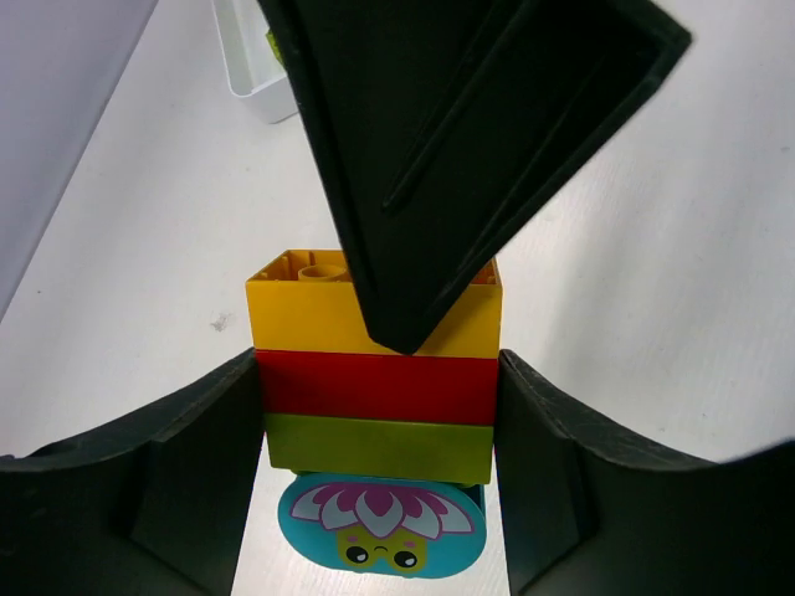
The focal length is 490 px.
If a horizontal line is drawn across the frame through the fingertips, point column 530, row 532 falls below it.
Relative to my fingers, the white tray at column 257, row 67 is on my left.
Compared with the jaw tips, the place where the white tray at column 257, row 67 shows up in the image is higher.
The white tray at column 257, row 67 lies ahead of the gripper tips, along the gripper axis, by 37.9 cm.
